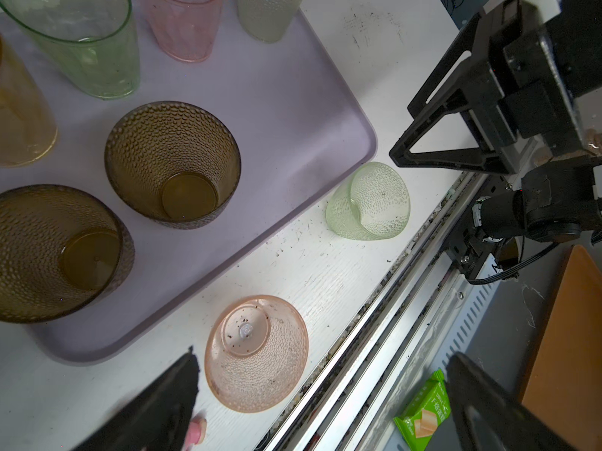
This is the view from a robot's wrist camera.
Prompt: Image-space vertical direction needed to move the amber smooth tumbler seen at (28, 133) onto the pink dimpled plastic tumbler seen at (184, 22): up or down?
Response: up

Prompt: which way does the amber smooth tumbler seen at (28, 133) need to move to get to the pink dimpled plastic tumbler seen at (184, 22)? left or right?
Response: right

